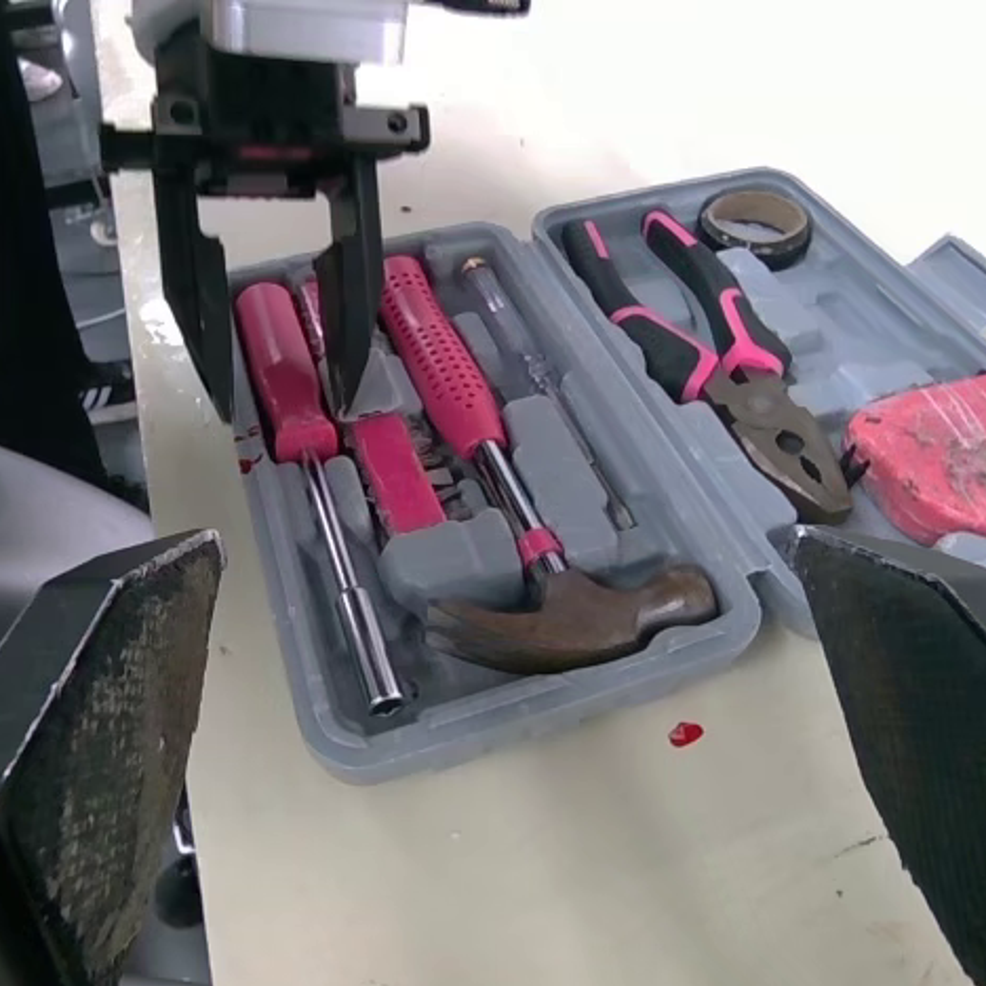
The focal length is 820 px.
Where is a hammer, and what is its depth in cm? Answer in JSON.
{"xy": [584, 622], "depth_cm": 20.2}
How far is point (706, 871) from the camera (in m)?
0.18
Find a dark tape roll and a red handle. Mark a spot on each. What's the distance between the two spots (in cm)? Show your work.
Dark tape roll: pixel (734, 209), depth ≈ 32.8 cm
Red handle: pixel (449, 380), depth ≈ 26.1 cm
Offset in the image plane ≈ 14.2 cm
Depth offset = 32.8 − 26.1 = 6.7 cm
Distance = √(offset in the image plane² + depth offset²) = √(14.2² + 6.7²) = 15.7 cm
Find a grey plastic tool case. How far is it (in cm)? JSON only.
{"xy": [875, 327], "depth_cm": 29.3}
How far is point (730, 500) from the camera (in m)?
0.23
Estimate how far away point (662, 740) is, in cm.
20.1
